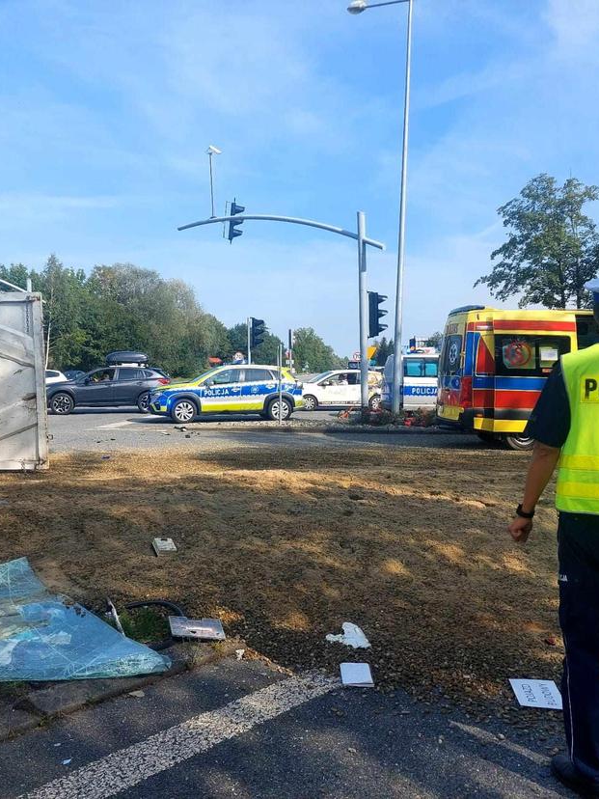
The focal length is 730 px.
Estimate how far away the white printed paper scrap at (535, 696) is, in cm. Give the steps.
Edges: (513, 692), (561, 695)
Actual size ~ 23.4 cm
Size in the image = sqrt((561 - 513)**2 + (695 - 692)**2) = 48 px
Depth = focal length * actual size / size in the image = 730 * 23.4 / 48 = 355.9 cm
